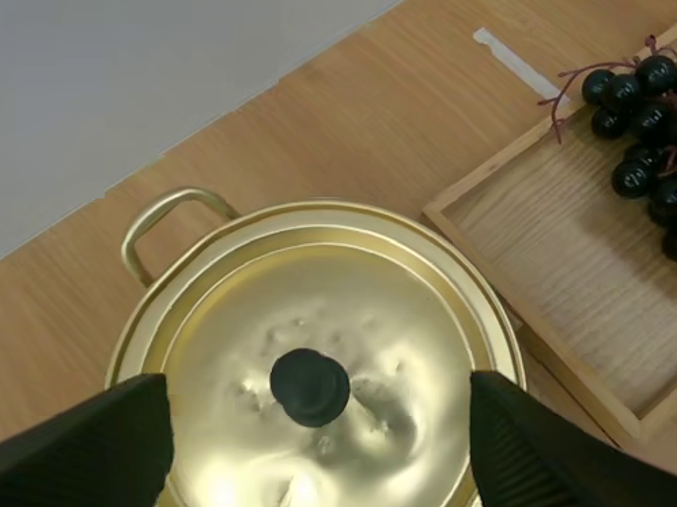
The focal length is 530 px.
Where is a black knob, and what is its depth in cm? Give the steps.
Location: (309, 382)
Edges: (285, 410), (335, 360)
Size in pixels = √((335 - 285)² + (410 - 360)²) = 71 px
Real size ≈ 2.4 cm
Distance from the camera = focal length · real size / size in pixels = 530 · 2.4 / 71 = 17.9 cm
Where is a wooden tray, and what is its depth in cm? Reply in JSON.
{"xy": [632, 328], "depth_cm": 27.8}
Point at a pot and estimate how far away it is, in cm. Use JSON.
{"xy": [318, 335], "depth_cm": 21.8}
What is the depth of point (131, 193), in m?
0.33
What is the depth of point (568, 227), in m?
0.30
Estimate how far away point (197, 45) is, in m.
0.30
